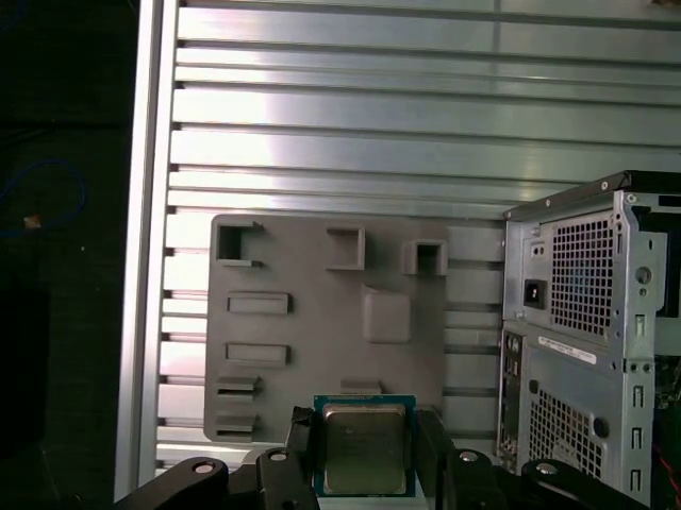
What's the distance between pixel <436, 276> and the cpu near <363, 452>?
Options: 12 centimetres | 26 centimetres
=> 26 centimetres
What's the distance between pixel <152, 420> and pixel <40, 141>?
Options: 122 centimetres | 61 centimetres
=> 122 centimetres
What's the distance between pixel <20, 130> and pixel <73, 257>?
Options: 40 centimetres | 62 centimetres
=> 40 centimetres
